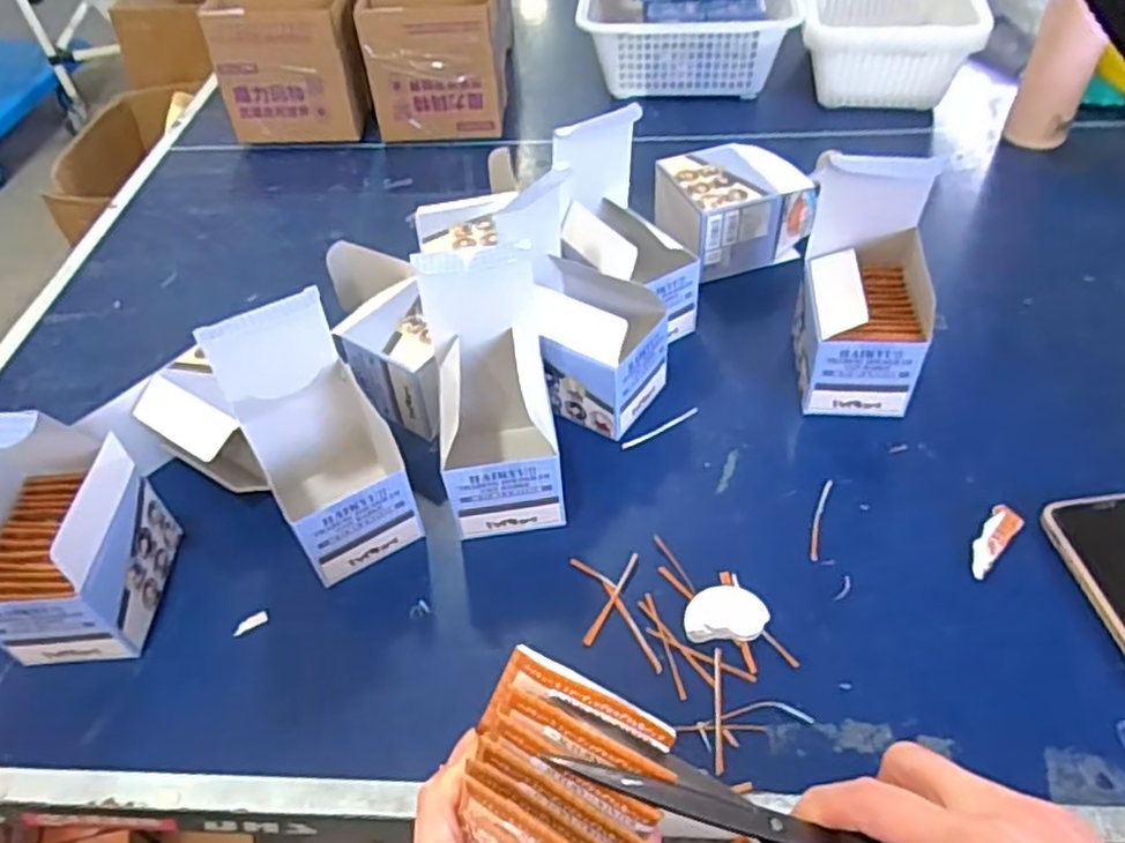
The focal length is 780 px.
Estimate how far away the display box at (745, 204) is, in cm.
74.9
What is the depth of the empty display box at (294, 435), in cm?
51.4
